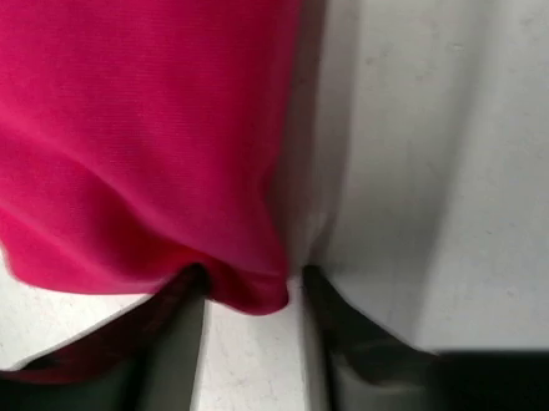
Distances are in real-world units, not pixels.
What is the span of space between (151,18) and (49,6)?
1.7 centimetres

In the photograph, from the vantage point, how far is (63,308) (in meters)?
0.213

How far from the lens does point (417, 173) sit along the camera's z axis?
0.396 feet

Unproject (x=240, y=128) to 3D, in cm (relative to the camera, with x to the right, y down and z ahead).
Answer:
(-0.7, -1.5, 9.8)

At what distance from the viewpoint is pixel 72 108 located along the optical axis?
0.298 ft

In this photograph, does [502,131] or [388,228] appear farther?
[388,228]

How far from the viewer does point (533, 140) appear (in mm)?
107

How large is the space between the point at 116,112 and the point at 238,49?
0.026m

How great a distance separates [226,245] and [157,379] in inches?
1.41

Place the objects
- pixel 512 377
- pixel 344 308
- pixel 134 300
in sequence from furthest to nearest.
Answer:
1. pixel 134 300
2. pixel 344 308
3. pixel 512 377

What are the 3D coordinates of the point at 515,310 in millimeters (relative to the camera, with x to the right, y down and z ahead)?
(66, 29, 134)

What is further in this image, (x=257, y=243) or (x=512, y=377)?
(x=257, y=243)

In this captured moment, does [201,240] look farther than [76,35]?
Yes

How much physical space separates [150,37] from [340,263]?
86mm

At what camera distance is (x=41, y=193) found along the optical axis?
0.357ft

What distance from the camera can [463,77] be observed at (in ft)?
0.344

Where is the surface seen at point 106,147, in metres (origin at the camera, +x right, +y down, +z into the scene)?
(-0.033, -0.011, 0.095)

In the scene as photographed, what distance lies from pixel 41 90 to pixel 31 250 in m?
0.060

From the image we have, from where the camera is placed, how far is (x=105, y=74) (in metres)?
0.088

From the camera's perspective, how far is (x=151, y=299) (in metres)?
0.112

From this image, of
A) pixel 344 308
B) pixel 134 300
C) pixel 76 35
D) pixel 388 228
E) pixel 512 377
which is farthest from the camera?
pixel 134 300

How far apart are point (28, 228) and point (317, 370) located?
8.1 centimetres

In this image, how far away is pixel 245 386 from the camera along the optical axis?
20.0 cm
